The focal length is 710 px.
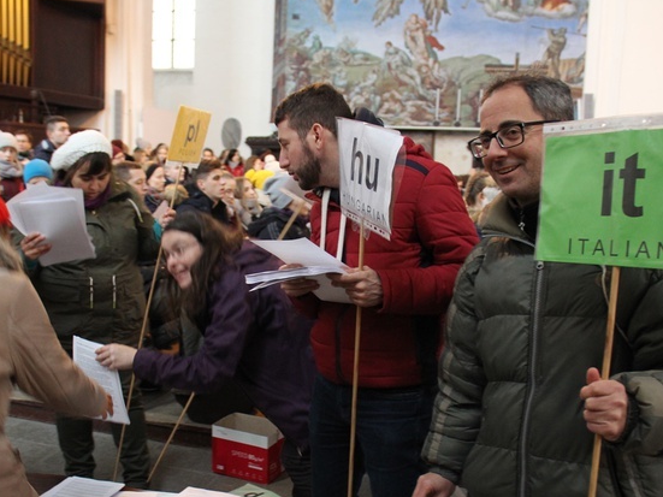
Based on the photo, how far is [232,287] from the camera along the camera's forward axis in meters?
2.76

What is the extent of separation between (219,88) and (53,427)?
13614 millimetres

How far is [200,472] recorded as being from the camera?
13.5 ft

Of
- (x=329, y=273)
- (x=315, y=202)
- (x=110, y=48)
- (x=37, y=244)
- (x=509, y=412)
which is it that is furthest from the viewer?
(x=110, y=48)

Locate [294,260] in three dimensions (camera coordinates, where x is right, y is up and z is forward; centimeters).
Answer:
(-11, -4, 207)

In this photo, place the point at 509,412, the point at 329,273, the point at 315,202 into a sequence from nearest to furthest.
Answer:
the point at 509,412 < the point at 329,273 < the point at 315,202

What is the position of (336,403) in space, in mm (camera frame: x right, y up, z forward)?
(15, -504, 2289)

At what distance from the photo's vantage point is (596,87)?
13.8m

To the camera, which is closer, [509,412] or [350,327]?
[509,412]

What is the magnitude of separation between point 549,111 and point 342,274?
0.72 metres

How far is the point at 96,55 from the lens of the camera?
13243 mm

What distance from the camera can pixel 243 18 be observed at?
17025 millimetres

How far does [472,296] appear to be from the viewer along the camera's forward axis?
5.56ft

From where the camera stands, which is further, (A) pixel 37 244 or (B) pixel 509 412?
(A) pixel 37 244

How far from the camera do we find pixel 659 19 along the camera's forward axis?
42.9 ft

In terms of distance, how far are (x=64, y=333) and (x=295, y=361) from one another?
1.28 meters

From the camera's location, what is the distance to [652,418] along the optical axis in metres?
1.28

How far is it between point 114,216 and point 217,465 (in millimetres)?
1592

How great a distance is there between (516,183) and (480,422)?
22.7 inches

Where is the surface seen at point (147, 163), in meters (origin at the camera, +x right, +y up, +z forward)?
(-2.16, 1.00, 8.23)

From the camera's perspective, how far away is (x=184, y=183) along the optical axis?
6.53m

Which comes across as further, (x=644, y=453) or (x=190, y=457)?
(x=190, y=457)

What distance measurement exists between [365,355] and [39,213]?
1727mm
